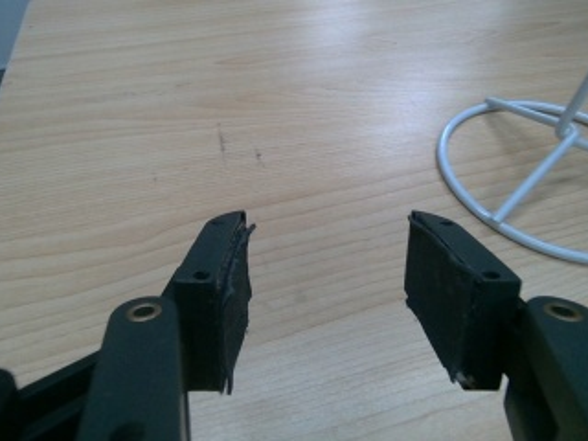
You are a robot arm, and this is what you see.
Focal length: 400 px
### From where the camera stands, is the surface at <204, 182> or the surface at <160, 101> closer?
The surface at <204, 182> is closer to the camera.

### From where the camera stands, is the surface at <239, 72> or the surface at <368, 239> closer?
The surface at <368, 239> is closer to the camera.

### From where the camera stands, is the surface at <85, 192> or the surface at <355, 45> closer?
The surface at <85, 192> is closer to the camera.

